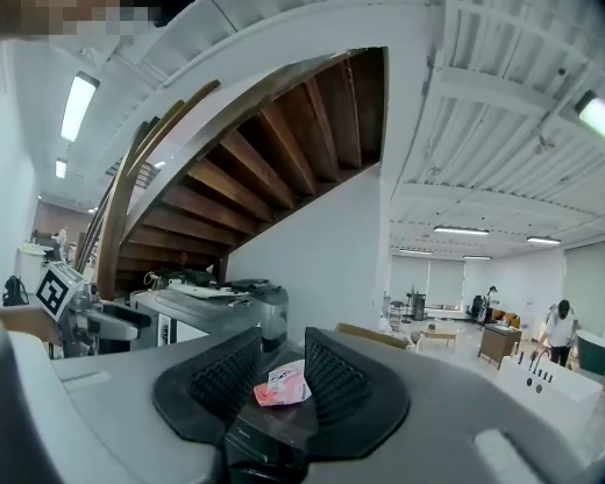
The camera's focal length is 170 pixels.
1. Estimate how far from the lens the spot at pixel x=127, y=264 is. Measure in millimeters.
Around 1241 millimeters.
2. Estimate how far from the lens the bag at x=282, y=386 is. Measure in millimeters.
Around 449 millimeters.
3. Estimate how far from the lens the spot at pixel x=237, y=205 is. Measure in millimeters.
Around 1472 millimeters.
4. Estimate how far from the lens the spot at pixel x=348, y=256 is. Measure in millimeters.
Around 1735 millimeters.
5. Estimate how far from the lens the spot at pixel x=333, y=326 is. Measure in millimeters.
Around 1672 millimeters.
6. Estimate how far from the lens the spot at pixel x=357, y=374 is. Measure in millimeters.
Around 65 millimeters.
